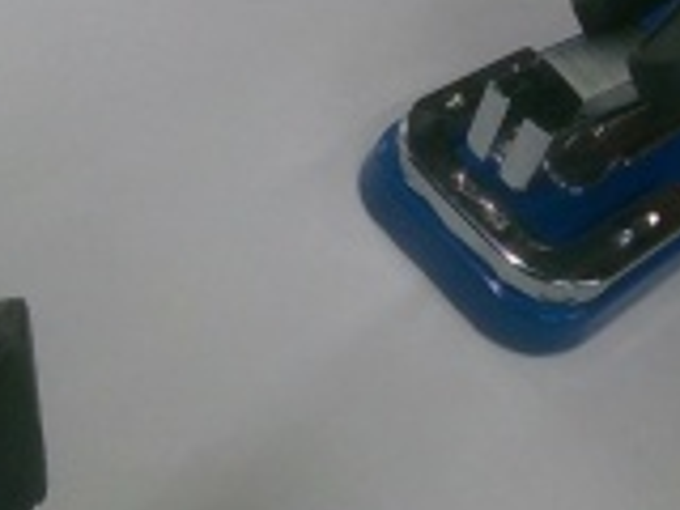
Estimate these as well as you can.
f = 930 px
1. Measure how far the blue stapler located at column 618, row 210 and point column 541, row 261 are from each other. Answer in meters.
0.021 m.
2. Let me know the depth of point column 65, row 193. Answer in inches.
7.1 in.
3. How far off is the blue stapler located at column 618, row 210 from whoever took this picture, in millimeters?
179 mm.
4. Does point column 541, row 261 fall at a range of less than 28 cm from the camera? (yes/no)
Yes.
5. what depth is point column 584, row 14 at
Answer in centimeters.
16.9 cm.
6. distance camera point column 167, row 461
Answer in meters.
0.152 m.
